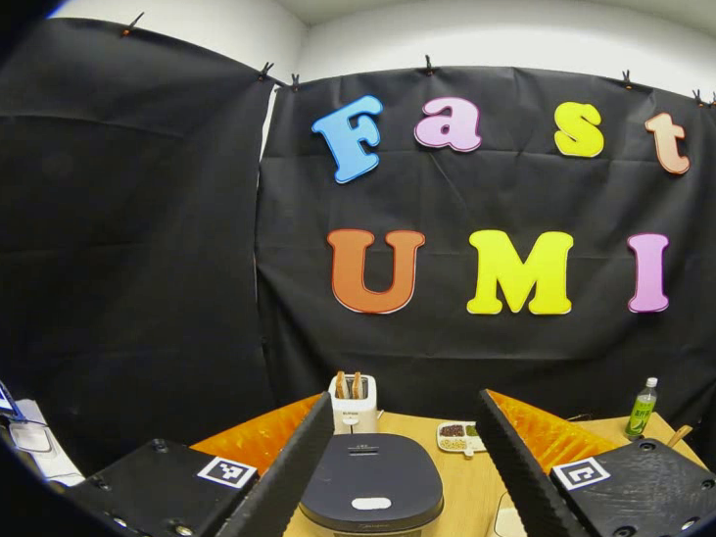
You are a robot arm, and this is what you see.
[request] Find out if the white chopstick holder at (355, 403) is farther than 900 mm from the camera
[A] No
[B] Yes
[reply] [A] No
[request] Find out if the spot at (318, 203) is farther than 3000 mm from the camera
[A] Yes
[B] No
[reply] [B] No
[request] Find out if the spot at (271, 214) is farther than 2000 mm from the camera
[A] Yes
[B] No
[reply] [B] No
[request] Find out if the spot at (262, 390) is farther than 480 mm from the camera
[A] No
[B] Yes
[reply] [B] Yes
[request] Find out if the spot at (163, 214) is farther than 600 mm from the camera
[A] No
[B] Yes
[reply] [B] Yes
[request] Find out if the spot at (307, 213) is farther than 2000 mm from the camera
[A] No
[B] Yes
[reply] [A] No
